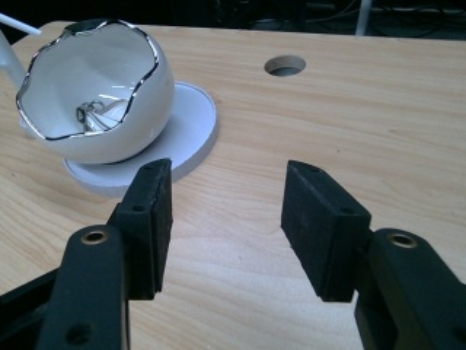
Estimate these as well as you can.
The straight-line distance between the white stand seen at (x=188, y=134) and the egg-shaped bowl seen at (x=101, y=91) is 0.106 m.
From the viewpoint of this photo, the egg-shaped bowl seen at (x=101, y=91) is 0.330 m away.
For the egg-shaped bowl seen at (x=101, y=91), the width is 0.140 m.
